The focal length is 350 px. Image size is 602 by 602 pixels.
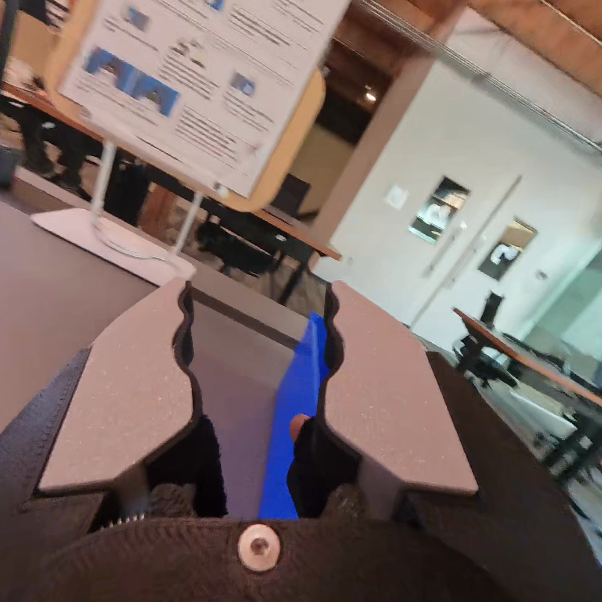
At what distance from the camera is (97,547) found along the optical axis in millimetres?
46

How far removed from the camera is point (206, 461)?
25.8 centimetres

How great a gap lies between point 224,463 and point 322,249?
1559 millimetres

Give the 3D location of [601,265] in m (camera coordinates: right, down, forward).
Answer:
(3.724, -0.444, 5.029)

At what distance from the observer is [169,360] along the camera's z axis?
8.4 centimetres

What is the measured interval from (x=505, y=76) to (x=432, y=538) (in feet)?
17.807

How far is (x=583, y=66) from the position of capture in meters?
3.892

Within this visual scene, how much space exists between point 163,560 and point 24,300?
35.4 centimetres

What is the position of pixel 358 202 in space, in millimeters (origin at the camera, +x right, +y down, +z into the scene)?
(675, -1264, 4710)

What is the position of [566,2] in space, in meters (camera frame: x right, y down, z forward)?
(2.336, -2.694, 3.565)

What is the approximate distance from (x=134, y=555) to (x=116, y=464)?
0.062 feet

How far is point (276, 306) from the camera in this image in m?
0.705

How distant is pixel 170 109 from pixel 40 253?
0.257 m

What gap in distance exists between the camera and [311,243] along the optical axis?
175.3 centimetres

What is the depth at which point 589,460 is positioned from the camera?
2.755 metres

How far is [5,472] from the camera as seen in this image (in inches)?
2.21

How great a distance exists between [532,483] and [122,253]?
548 mm

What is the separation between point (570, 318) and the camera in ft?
16.485
